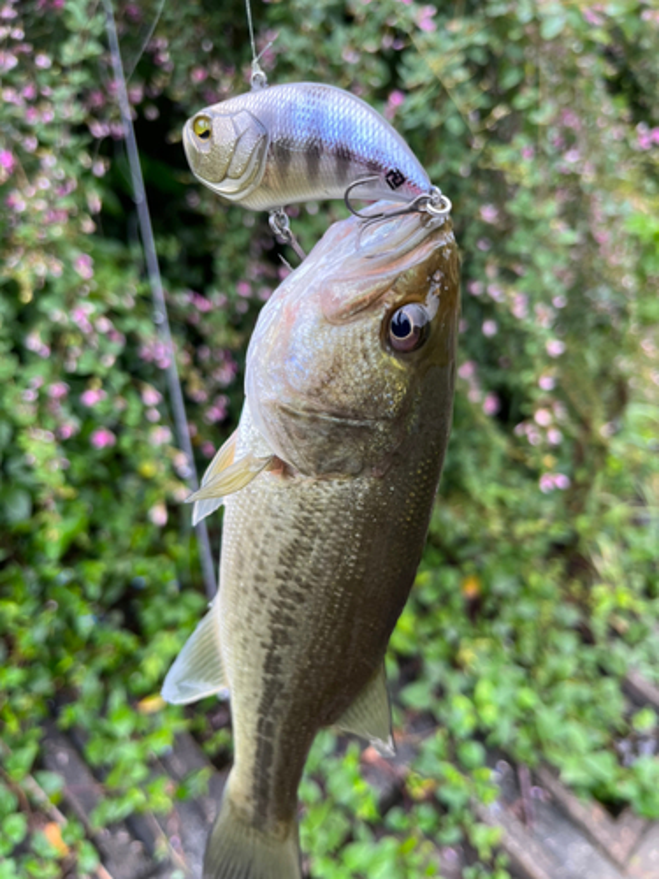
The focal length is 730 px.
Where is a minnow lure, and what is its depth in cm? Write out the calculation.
Position in the image: (303, 150)
Endpoints: (183, 132), (447, 199)
Span in pixels = √((447 - 183)² + (199 - 132)²) = 272 px
True span ≈ 6.1 cm
Distance = focal length · true span / span in pixels = 730 · 6.1 / 272 = 16.4 cm
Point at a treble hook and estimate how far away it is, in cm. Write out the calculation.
Position in the image: (415, 204)
Endpoints: (343, 199), (452, 206)
Span in pixels = √((452 - 343)² + (206 - 199)²) = 109 px
True span ≈ 2.5 cm
Distance = focal length · true span / span in pixels = 730 · 2.5 / 109 = 16.7 cm
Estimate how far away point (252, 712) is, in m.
0.245
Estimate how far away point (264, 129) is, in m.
0.164
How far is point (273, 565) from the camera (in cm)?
22.3
